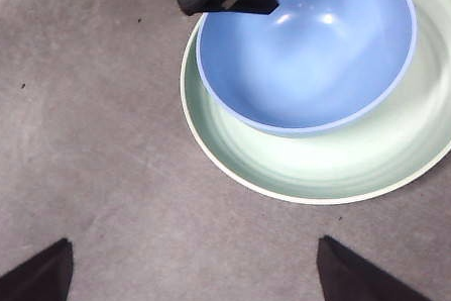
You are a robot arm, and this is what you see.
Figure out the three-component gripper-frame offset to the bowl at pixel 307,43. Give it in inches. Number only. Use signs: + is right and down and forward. +3.4, -0.6, +10.0
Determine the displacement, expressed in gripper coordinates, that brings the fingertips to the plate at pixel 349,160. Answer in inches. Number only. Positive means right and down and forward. +4.2, +2.0, +7.2
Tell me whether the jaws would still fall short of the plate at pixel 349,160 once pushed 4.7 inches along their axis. Yes
